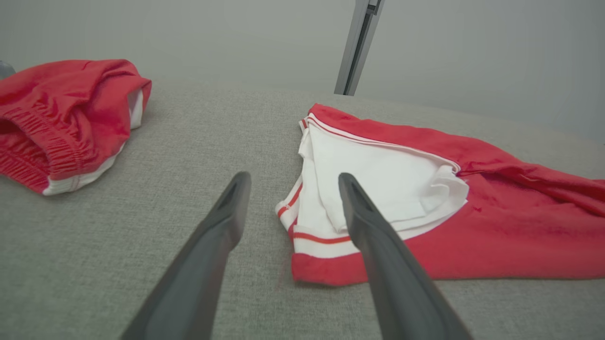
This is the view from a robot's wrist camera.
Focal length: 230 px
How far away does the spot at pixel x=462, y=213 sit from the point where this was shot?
19.6 centimetres, roughly.
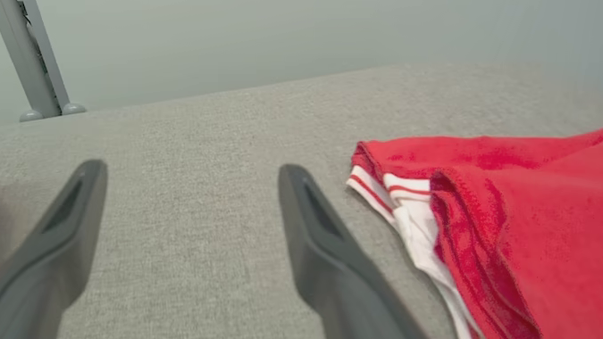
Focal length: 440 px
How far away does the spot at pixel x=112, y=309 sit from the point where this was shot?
19.3 centimetres, roughly.
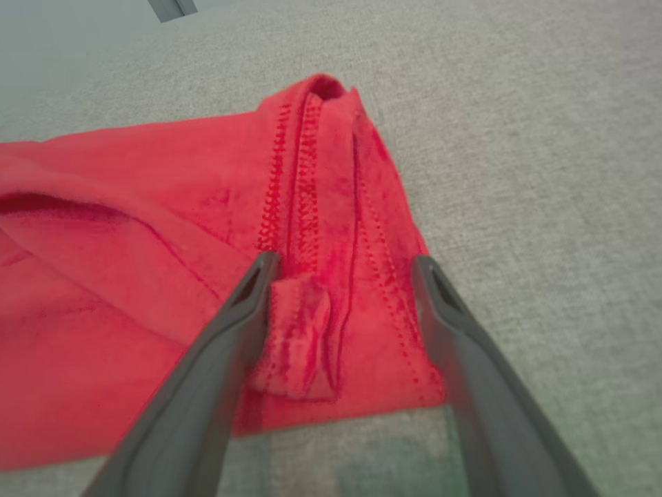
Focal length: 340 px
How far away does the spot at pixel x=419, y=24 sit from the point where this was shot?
16.9 centimetres, roughly.
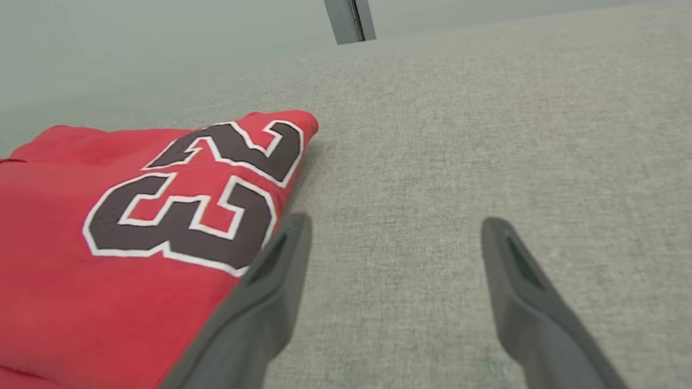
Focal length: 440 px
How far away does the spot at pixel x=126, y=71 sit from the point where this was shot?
79.3 centimetres, roughly.
